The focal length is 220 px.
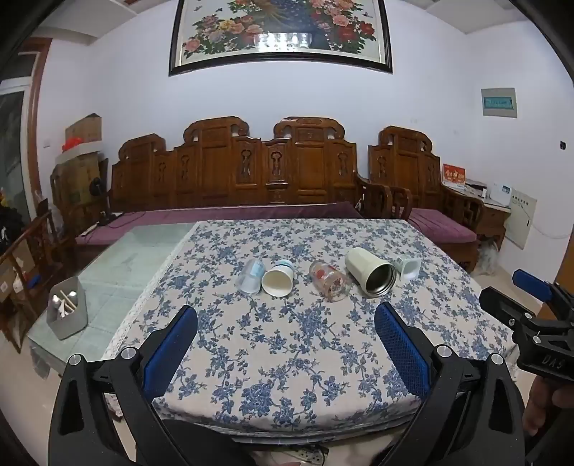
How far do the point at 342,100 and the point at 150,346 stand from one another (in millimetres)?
1792

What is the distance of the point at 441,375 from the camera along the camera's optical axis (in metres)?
0.051

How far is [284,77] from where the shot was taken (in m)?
1.307

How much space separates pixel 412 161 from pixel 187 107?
6.080ft

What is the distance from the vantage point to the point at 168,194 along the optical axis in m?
1.547

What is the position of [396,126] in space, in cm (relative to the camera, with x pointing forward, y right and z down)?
(143.1, 88.3, -94.5)

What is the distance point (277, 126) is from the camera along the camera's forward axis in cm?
144.3

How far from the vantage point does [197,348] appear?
14.00 inches

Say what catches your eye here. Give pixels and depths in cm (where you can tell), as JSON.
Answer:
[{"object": "small pale cup", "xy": [409, 267], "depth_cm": 53.5}, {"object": "blue-flowered tablecloth", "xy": [287, 343], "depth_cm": 37.9}, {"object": "bare glass tabletop", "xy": [132, 257]}, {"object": "white paper cup", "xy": [278, 277], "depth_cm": 49.0}, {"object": "printed glass", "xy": [330, 281]}, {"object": "clear plastic cup", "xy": [249, 277]}]

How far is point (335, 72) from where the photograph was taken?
128.1cm

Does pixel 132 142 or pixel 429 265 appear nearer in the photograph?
pixel 429 265

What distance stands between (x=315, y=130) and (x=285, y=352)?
1512 mm

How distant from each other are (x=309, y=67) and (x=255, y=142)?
29.47 inches

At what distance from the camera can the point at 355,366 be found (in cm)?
32.5

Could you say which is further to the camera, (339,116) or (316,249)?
(339,116)

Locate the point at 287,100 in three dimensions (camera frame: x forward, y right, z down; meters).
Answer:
(1.387, 0.006, -1.062)

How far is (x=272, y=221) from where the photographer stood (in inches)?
37.08

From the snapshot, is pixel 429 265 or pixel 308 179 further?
pixel 308 179
